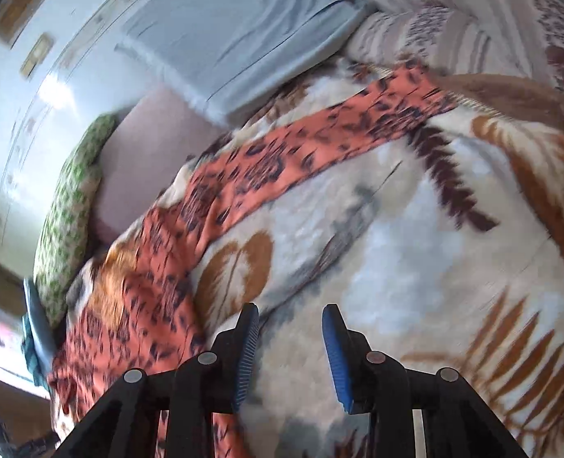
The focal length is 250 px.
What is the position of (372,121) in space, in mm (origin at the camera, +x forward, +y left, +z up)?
(298, -119, 143)

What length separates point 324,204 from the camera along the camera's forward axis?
0.918ft

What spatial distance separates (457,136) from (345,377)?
28.2 cm

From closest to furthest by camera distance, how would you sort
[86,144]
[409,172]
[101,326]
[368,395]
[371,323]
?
[368,395] → [371,323] → [409,172] → [101,326] → [86,144]

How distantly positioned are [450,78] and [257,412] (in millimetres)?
464

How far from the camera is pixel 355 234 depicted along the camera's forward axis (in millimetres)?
233

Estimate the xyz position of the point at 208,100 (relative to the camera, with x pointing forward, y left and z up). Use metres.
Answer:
(0.390, 0.128, 0.227)

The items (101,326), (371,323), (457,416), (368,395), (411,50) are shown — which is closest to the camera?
(457,416)

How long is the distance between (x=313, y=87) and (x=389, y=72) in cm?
14.7

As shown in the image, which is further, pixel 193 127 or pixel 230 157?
pixel 193 127

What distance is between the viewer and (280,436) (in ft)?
0.55

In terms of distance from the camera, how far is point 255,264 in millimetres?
296

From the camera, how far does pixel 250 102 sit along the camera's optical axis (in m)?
0.40

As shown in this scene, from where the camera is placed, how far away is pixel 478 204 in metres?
0.17

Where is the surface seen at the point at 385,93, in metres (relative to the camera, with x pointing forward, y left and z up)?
(0.309, -0.149, 0.201)

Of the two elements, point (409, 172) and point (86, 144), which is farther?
point (86, 144)

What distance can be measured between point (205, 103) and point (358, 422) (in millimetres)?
487

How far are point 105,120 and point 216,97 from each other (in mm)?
517

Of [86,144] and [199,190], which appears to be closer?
[199,190]

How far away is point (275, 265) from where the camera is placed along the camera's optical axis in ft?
0.91

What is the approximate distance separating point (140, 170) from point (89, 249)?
1.020 feet

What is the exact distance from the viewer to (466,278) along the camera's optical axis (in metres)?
0.15

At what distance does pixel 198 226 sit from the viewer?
14.95 inches
